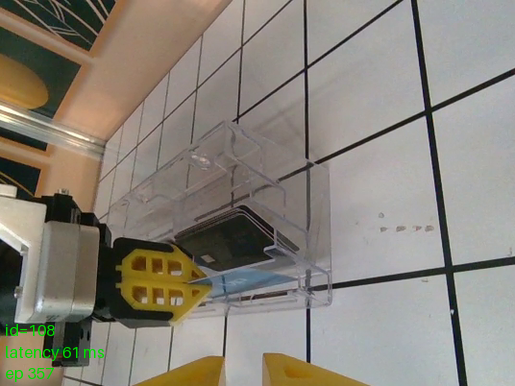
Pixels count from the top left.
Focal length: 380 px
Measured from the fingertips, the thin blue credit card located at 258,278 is 18.3 centimeters away.
